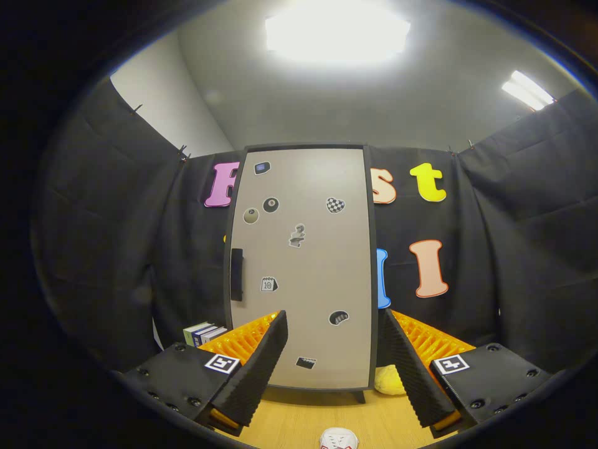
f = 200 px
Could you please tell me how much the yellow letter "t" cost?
I can't tell from the photo.
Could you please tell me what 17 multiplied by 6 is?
17 multiplied by 6 is 102.
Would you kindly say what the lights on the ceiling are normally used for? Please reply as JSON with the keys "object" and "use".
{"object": "ceiling lights", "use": "lighting up the room"}
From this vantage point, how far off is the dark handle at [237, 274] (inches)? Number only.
18.0
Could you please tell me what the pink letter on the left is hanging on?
A dark curtain
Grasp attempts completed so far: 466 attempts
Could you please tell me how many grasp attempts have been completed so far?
466 attempts
